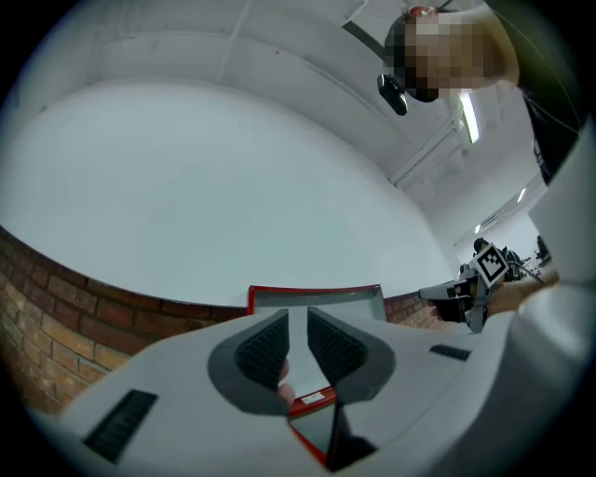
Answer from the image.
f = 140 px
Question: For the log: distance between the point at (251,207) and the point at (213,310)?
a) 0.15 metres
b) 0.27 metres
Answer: b

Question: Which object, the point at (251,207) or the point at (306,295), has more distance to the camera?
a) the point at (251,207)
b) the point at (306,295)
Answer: a

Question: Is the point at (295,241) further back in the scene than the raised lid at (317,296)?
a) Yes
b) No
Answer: a

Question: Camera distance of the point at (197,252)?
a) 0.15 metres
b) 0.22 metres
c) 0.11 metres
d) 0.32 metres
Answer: b

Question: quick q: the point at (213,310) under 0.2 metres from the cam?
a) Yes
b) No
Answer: b

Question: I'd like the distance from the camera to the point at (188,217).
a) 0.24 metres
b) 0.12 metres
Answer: a

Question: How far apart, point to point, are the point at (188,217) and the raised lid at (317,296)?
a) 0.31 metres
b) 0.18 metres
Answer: a

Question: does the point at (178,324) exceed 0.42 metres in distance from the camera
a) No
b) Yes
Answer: a

